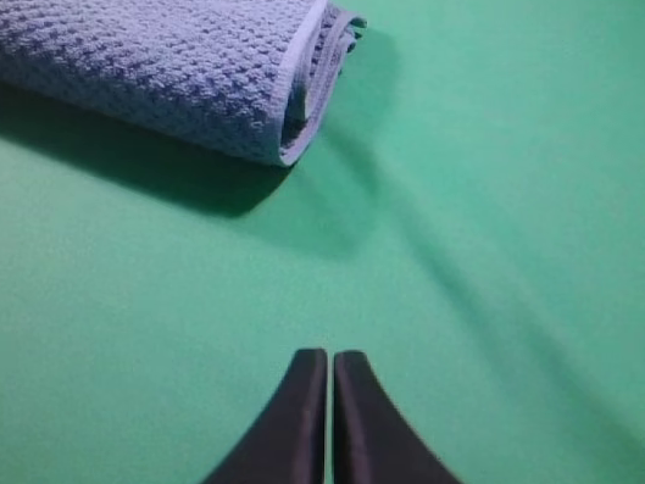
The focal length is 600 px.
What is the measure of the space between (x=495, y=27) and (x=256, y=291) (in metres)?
0.285

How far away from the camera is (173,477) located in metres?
0.200

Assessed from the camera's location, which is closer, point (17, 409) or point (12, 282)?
point (17, 409)

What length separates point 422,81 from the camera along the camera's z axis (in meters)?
0.365

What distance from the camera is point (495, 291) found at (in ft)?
0.881

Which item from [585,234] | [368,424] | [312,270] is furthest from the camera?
[585,234]

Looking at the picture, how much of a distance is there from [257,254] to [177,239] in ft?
0.115

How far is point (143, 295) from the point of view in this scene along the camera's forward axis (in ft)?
0.788

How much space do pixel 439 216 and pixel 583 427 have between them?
0.363 feet

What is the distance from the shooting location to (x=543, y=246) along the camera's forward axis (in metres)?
0.291

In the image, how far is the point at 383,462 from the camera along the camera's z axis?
0.264 feet

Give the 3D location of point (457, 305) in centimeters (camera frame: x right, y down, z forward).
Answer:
(5.8, 2.7, 26.1)

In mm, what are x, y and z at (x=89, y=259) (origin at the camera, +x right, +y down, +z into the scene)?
(-94, 7, 247)

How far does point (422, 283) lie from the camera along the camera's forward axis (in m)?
0.266

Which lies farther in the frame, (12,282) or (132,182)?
(132,182)

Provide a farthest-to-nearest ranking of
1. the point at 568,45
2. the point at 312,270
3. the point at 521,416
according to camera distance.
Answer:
the point at 568,45, the point at 312,270, the point at 521,416

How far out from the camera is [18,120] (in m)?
0.290

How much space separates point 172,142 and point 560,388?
208mm

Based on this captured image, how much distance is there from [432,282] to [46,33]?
20.5 cm

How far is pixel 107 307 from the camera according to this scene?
234 mm

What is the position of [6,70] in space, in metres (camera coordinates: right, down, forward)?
(-0.146, -0.080, 0.279)

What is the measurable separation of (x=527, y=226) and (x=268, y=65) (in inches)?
5.81

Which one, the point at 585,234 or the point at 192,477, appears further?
the point at 585,234
